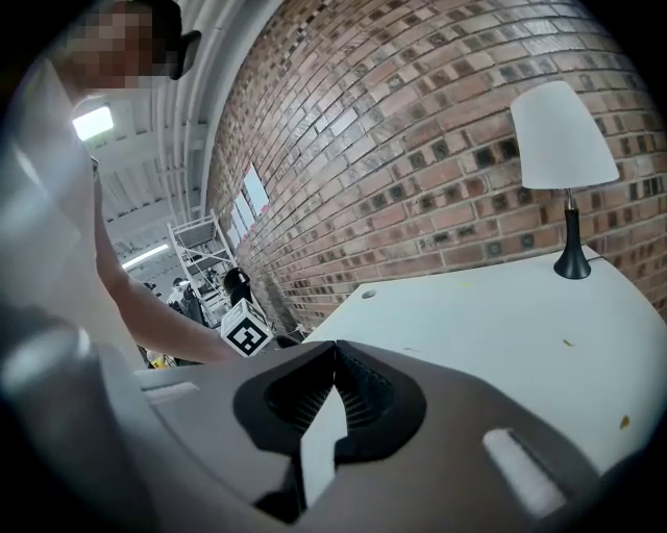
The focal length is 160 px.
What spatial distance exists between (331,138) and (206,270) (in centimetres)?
230.5

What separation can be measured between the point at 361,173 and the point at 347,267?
389mm

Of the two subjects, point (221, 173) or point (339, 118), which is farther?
point (221, 173)

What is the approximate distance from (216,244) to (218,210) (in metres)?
0.915

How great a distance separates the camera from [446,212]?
37.7cm

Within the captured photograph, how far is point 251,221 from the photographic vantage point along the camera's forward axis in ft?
3.711

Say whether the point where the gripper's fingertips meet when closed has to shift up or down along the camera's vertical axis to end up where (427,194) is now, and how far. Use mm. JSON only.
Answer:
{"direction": "up", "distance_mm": 253}

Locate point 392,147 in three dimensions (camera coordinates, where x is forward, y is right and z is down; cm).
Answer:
(38.6, 17.0, -34.5)

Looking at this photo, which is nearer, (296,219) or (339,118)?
(339,118)

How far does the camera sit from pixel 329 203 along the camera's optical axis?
2.022 feet

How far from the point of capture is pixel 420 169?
1.213ft

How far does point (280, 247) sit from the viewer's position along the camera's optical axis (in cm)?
100.7

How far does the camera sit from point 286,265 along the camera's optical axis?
105.9 centimetres

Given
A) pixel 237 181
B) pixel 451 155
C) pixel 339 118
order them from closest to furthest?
pixel 451 155
pixel 339 118
pixel 237 181

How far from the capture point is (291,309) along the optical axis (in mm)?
1336

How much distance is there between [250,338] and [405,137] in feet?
1.980

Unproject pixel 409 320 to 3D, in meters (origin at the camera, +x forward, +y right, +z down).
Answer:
(0.338, 0.174, 0.131)

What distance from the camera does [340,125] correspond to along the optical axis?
1.443 ft

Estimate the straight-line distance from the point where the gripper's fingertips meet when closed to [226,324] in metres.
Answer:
0.233

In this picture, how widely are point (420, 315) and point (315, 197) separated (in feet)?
1.944

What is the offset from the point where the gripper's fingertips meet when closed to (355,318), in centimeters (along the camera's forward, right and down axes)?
(34.6, 7.0, 10.7)

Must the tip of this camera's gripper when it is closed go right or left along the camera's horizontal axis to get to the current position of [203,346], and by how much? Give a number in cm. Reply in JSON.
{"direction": "left", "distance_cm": 21.8}

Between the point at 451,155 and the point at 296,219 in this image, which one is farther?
the point at 296,219

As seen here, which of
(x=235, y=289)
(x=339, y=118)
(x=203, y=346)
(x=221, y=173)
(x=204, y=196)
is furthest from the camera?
(x=204, y=196)

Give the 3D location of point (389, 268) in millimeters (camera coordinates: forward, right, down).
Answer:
(572, 204, 14)

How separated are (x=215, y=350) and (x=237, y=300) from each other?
0.892m

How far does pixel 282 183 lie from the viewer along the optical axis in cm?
73.7
